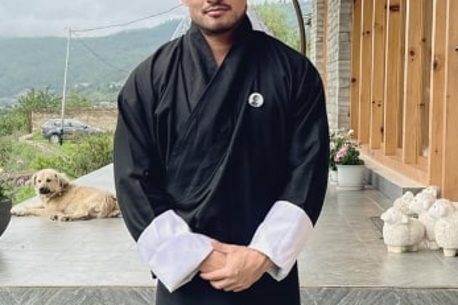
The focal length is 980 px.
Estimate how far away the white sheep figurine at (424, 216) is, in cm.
524.2
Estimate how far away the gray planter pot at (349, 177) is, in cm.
867.2
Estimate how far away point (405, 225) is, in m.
4.93
